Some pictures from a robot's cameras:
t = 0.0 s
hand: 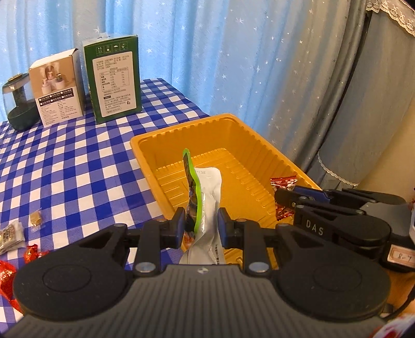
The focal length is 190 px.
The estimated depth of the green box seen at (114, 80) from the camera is 38.5 centimeters.
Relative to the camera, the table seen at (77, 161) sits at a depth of 33.3 centimeters.
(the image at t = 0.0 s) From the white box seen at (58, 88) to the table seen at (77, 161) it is 23.2 centimeters.
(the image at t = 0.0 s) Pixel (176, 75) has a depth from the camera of 78.2 centimeters.
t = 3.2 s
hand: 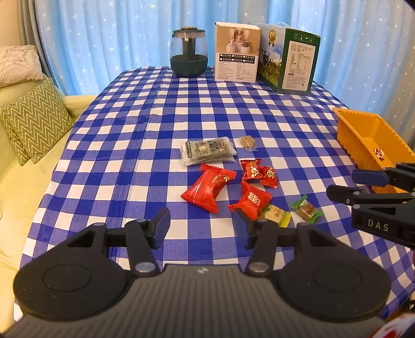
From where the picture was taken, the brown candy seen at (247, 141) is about 33.3 centimeters away.
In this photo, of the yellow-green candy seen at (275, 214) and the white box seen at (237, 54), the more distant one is the white box.
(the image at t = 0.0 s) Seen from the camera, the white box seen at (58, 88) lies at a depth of 37.4 centimeters.
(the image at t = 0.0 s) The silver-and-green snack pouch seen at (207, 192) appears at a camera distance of 15.5 centimeters.
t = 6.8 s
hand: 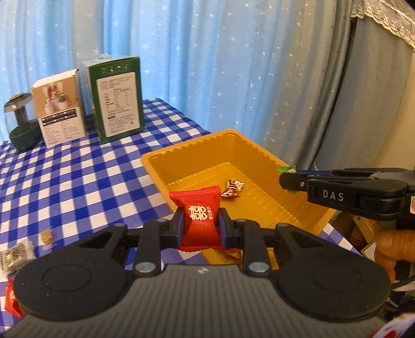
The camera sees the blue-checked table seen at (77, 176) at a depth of 34.7 centimeters.
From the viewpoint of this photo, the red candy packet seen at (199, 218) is 13.5 centimeters away.
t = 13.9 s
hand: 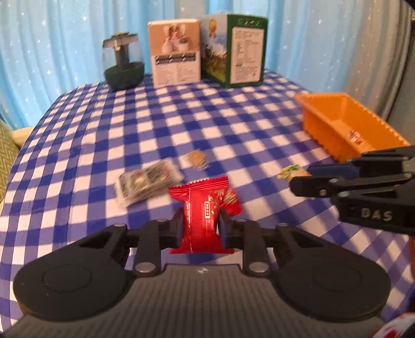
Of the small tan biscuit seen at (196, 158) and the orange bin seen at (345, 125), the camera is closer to the small tan biscuit.
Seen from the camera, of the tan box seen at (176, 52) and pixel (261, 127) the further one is the tan box seen at (176, 52).
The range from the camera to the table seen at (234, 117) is 37.2 centimeters.
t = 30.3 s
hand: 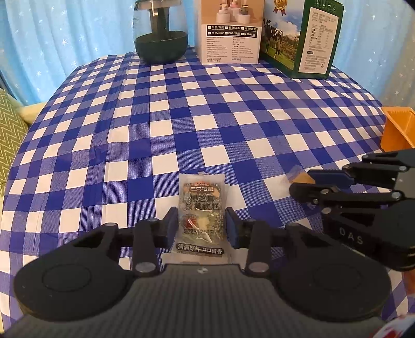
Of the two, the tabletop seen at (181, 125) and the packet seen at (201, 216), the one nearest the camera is the packet.
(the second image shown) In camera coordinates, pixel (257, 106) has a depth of 44.3 centimeters.
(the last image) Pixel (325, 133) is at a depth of 24.1 centimeters.
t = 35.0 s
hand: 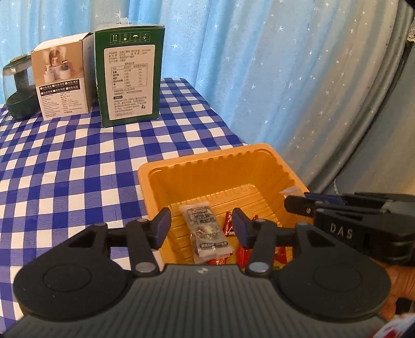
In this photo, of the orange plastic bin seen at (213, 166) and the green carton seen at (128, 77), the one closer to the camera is the orange plastic bin.
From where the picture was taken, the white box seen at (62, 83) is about 32.0 centimeters away.
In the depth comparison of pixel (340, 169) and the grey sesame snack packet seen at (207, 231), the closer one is the grey sesame snack packet seen at (207, 231).
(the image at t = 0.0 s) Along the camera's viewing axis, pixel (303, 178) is 26.7 centimeters out.
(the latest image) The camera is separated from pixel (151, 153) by 33.1 centimeters.
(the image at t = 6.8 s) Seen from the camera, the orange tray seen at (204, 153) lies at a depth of 38.3 centimeters.
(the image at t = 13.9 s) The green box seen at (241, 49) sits 41.4 centimeters from the camera.
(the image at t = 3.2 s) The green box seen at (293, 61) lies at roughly 44.5 centimeters from the camera.
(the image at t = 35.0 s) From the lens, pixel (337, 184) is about 95.8 centimeters away.
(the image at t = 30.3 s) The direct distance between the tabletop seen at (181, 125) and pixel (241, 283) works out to 21.4 centimeters.
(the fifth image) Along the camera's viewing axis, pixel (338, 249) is 5.9 centimeters out.
